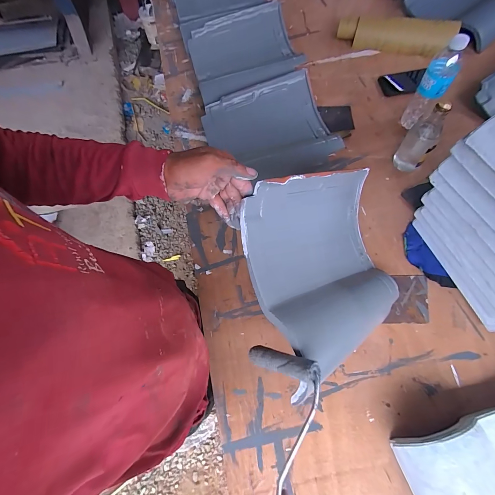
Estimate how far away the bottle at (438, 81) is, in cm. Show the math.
Opposite edges: (463, 33), (408, 129)
Physical span ≈ 26.4 cm
Apparent span = √((463 − 408)² + (129 − 33)²) = 111 px
Focal length ≈ 260 px
Depth = focal length × physical span / apparent span = 260 × 26.4 / 111 = 61.8 cm
